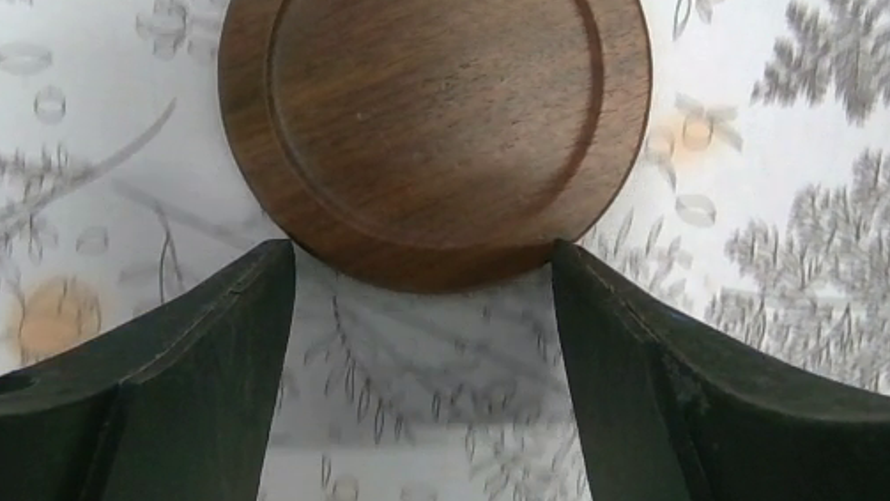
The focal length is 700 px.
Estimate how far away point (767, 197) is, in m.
0.154
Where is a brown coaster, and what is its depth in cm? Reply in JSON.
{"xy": [437, 69], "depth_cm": 14.2}
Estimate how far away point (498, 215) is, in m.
0.145
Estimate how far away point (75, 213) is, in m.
0.149
